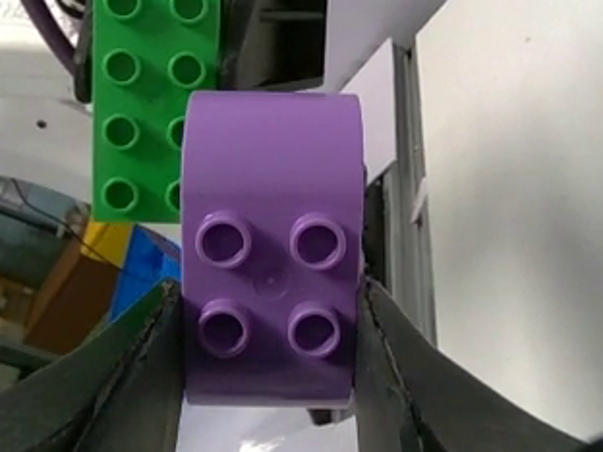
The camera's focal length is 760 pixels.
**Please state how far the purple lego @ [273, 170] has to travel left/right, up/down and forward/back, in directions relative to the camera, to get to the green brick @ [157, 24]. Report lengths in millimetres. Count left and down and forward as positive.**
[+31, -39, +57]

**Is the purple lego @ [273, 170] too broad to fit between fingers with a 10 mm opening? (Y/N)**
Y

